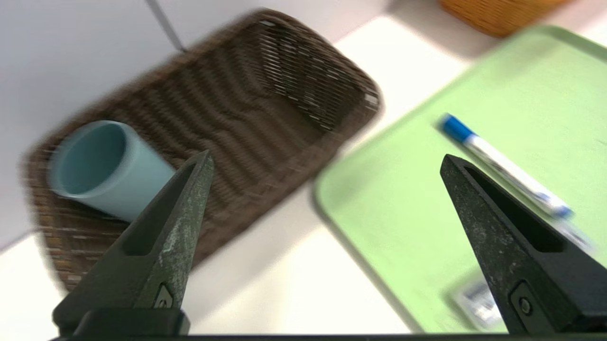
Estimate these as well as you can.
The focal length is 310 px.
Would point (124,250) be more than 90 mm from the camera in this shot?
No
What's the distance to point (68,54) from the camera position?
260 mm
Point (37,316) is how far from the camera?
316 mm
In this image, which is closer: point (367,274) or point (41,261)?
Point (367,274)
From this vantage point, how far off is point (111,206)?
263 mm
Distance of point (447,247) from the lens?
285 mm
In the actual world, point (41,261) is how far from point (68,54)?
242 mm
